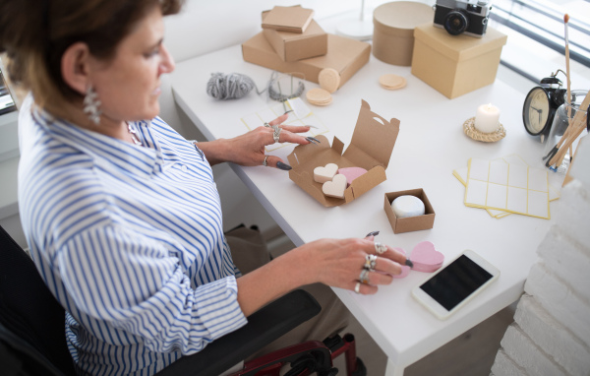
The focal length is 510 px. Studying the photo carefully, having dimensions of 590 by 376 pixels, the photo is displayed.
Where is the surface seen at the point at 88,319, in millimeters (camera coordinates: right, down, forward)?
(-353, 224, 868)

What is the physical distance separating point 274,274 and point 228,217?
0.99m

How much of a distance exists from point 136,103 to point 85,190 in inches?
6.2

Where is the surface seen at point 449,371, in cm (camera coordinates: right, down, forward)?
(46, 54, 150)

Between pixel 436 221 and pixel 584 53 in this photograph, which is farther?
pixel 584 53

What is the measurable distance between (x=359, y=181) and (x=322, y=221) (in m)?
0.11

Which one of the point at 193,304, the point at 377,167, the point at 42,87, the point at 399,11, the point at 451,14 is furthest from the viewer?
the point at 399,11

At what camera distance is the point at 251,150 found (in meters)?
1.18

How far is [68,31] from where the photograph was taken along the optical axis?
69 cm

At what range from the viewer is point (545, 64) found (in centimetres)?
158

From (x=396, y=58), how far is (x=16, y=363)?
1227 millimetres

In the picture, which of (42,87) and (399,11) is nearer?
(42,87)

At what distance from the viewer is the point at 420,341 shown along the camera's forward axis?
0.83 meters

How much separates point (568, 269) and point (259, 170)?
0.66 meters

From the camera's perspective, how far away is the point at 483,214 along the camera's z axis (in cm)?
104

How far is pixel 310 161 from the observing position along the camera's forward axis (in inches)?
46.4

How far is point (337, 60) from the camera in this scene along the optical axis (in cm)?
144

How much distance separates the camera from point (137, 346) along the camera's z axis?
938 millimetres

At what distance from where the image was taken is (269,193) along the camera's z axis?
1.12 meters

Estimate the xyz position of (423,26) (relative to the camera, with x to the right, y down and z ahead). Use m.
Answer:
(0.35, -0.45, 1.40)

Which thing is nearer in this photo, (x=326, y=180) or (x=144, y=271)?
(x=144, y=271)

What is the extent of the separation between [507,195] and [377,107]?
1.40 feet

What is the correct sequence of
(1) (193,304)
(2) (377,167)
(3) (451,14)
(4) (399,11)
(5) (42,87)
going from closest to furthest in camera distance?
1. (5) (42,87)
2. (1) (193,304)
3. (2) (377,167)
4. (3) (451,14)
5. (4) (399,11)
